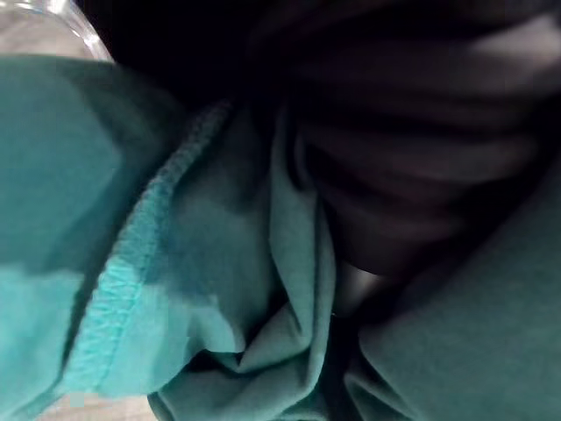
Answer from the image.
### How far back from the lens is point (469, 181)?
71 mm

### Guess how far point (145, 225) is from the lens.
66 mm

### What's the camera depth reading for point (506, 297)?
58 mm

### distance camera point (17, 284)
71 mm

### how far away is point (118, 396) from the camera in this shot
69 mm

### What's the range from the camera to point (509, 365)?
74 mm

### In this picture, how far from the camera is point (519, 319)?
55 mm

